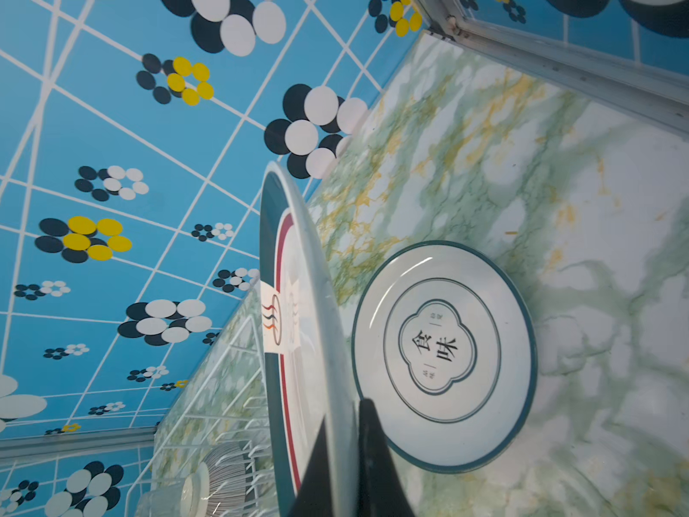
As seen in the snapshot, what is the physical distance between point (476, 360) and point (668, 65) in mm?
261

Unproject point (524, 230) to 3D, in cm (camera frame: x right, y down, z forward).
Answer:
(15.2, -2.2, 24.2)

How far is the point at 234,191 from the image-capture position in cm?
50.1

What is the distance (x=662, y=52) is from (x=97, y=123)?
0.591m

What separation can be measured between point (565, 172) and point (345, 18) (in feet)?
1.119

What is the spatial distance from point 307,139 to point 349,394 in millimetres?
470

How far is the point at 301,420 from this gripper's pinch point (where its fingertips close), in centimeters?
3.5

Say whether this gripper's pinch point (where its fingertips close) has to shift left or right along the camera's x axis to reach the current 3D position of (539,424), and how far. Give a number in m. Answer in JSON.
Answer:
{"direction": "right", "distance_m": 0.138}

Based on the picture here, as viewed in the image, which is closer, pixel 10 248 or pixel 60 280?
pixel 10 248

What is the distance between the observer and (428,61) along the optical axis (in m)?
0.372

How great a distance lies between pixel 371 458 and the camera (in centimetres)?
6.8

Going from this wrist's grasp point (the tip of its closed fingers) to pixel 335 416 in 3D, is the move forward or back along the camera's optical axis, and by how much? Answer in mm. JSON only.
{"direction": "back", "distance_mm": 28}

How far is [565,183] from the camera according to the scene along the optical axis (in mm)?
228

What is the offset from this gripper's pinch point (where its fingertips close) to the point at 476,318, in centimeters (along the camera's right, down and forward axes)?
(11.1, -0.1, 14.6)

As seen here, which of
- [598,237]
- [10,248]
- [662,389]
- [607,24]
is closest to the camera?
[662,389]

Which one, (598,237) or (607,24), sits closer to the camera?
(598,237)

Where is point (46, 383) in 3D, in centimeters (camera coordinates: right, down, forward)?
(-64.6, 25.3, 63.5)

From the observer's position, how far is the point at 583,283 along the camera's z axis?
206mm

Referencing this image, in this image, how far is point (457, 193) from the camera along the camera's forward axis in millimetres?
297

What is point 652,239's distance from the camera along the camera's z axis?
0.185 metres

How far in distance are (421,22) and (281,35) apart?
0.208 metres

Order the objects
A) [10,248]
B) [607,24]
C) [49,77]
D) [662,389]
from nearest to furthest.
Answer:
[662,389], [607,24], [49,77], [10,248]

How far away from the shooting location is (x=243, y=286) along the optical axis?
2.133ft

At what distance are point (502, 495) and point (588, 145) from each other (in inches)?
10.11

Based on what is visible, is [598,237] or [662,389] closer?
[662,389]

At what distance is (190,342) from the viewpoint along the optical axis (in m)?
0.712

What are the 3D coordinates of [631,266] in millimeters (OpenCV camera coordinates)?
(189, 5, 189)
